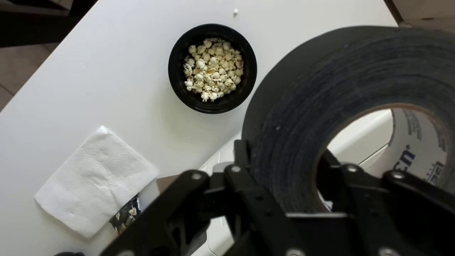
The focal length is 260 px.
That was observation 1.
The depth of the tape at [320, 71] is 12 cm.
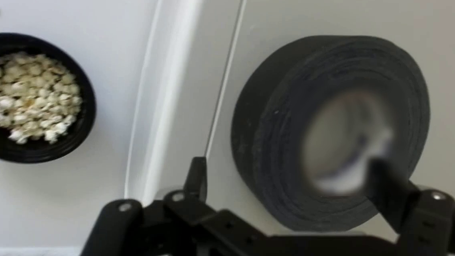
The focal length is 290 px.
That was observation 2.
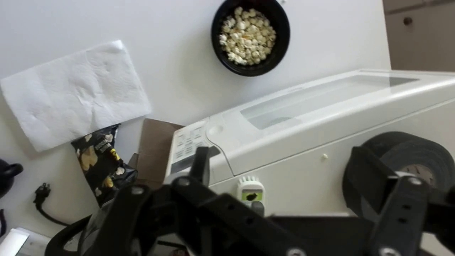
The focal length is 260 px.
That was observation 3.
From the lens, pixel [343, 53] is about 68 cm away.
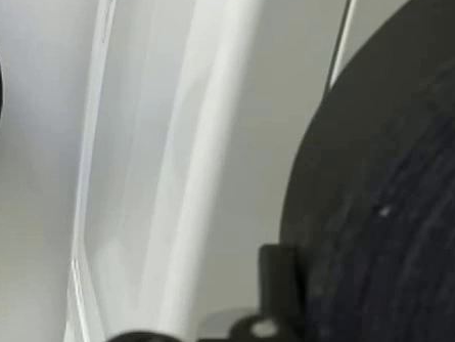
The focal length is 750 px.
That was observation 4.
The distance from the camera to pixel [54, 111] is 55 cm.
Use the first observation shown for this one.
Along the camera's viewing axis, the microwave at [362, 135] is 32 cm out.
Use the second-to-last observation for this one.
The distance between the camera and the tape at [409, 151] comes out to 36 cm.
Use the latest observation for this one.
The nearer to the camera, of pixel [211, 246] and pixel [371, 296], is pixel [371, 296].
